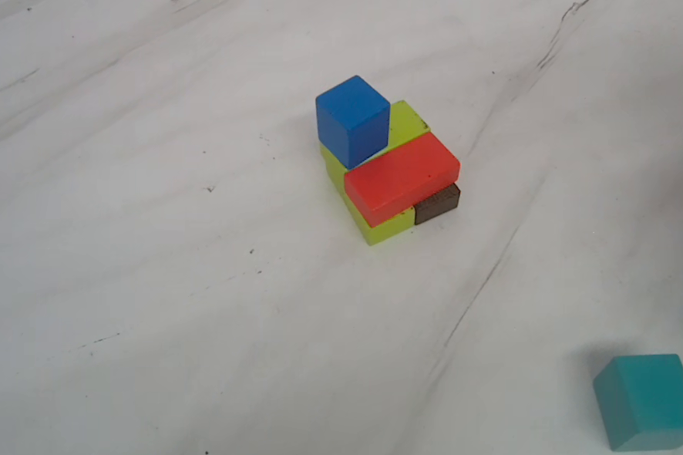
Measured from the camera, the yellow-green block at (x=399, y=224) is 29.6 centimetres away.
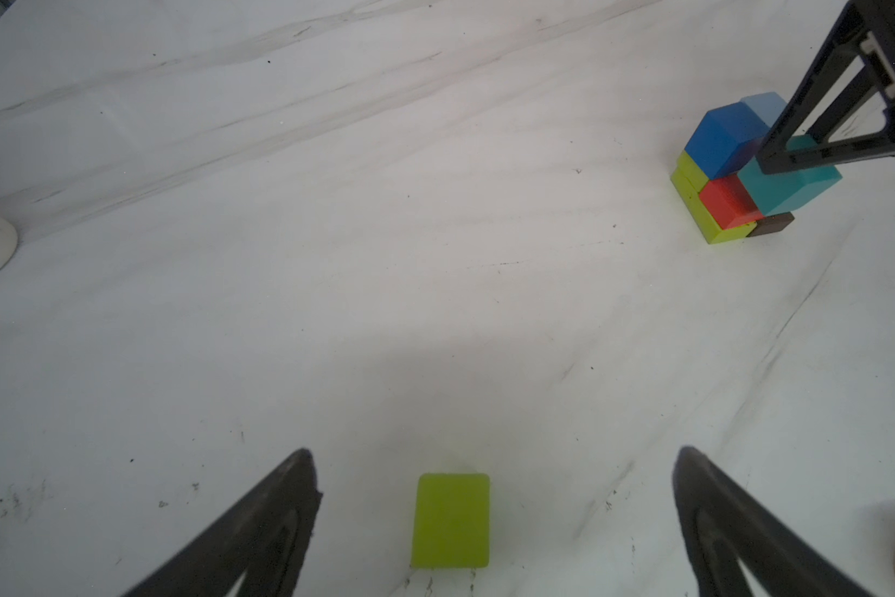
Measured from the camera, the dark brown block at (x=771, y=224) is 25.3 centimetres away.
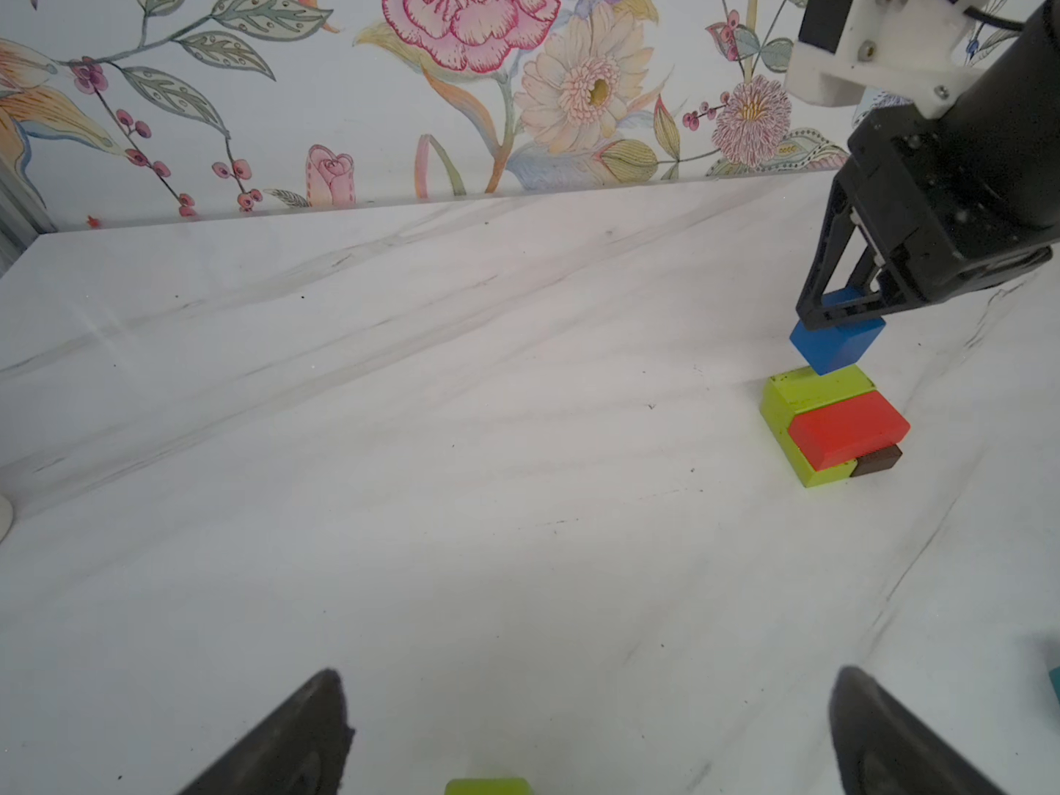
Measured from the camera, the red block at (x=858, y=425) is 28.7 centimetres away.
